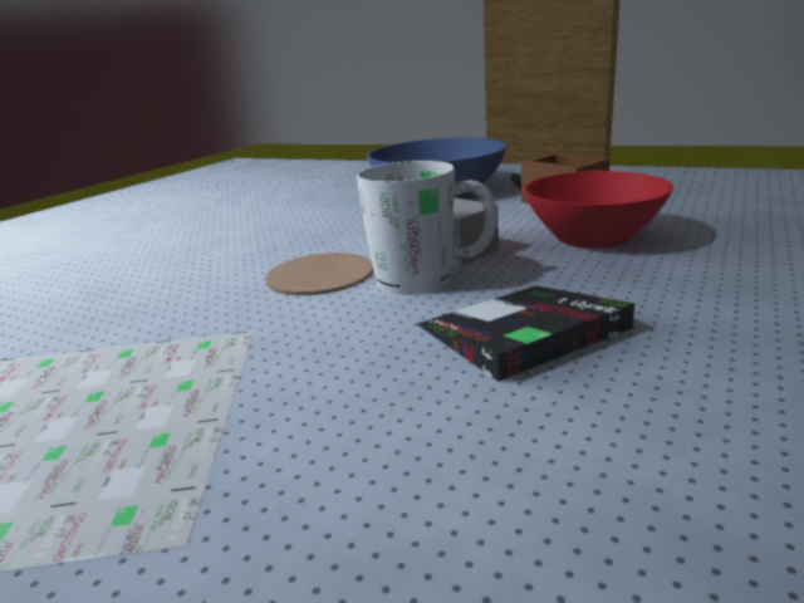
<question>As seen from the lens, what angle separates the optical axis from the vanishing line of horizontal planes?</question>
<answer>24°.</answer>
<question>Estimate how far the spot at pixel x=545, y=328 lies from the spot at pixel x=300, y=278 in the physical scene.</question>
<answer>25cm.</answer>
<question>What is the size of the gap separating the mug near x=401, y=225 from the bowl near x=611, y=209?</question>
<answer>7cm.</answer>
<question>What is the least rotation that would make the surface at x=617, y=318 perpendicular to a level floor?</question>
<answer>1°.</answer>
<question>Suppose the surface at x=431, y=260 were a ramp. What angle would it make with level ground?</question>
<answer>85°.</answer>
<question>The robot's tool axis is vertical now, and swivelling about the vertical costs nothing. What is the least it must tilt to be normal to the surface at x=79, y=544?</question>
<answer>0°.</answer>
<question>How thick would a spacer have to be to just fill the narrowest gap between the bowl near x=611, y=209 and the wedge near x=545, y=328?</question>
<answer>8cm.</answer>
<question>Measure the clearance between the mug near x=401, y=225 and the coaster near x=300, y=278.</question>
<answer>1cm.</answer>
